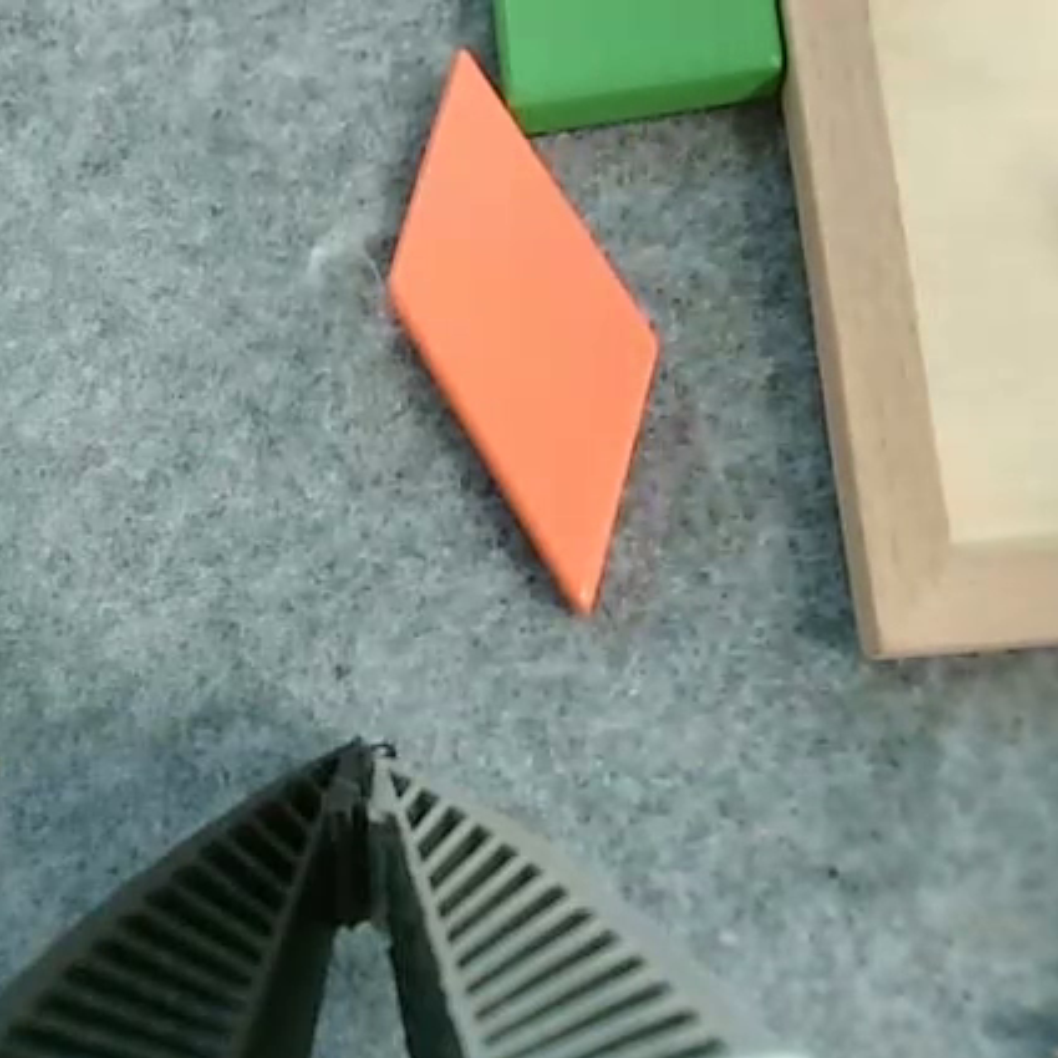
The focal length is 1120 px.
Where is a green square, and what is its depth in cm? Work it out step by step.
Location: (631, 53)
Opposite edges: (499, 67), (782, 67)
Span in pixels = 782 - 499 = 283 px
Actual span ≈ 3.5 cm
Depth = focal length * actual span / span in pixels = 1120 * 3.5 / 283 = 13.9 cm
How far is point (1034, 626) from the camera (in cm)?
12.4
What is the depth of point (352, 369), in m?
0.149
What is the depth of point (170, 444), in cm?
15.1
